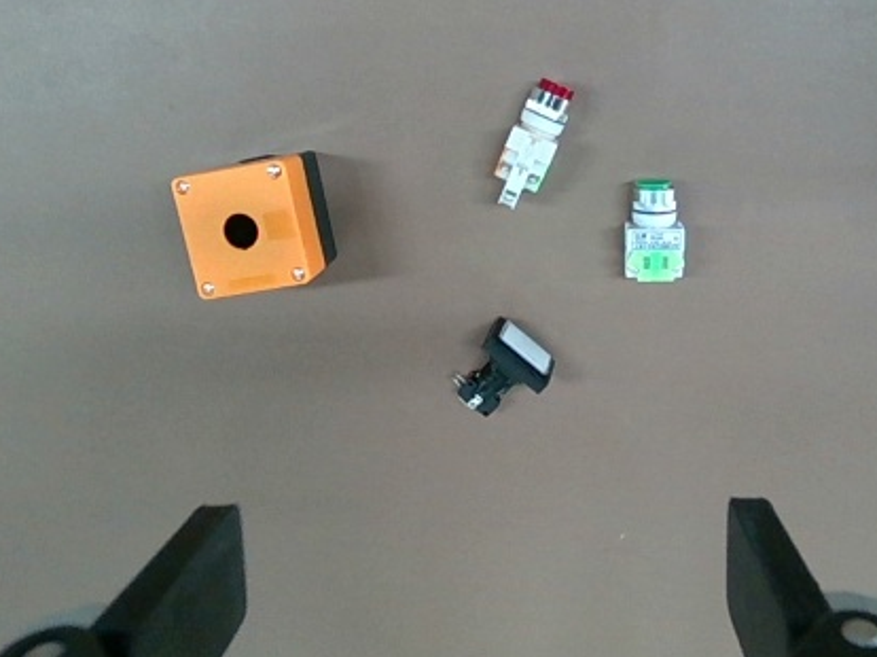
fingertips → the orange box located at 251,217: 37.4 centimeters
